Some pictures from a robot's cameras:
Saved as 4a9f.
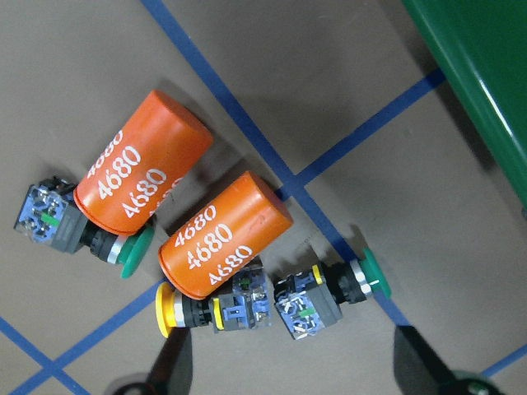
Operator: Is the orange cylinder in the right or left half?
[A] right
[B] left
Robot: [B] left
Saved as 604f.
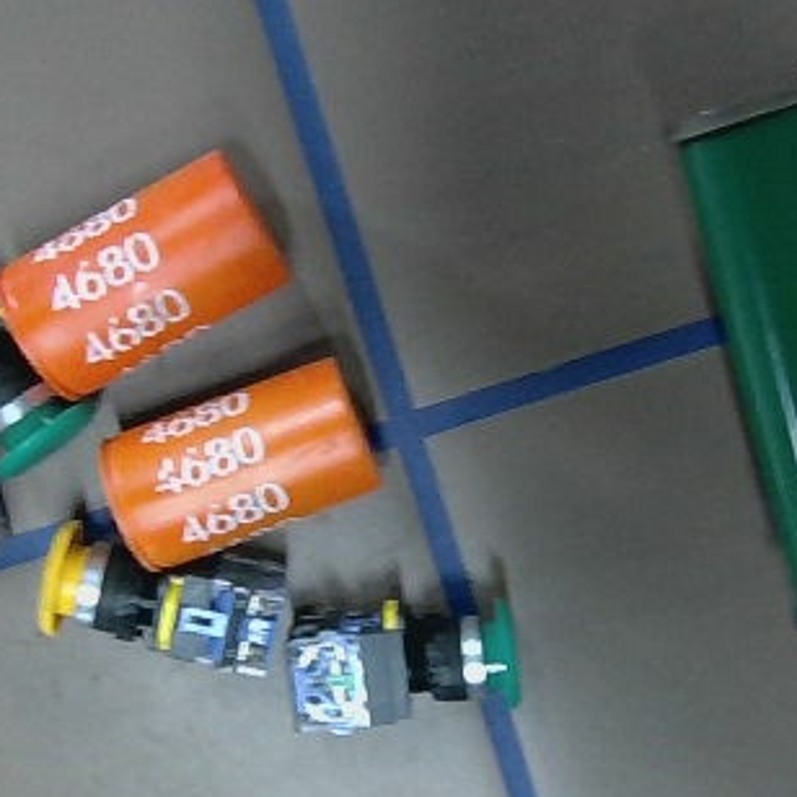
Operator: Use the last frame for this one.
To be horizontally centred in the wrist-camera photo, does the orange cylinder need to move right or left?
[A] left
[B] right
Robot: [B] right
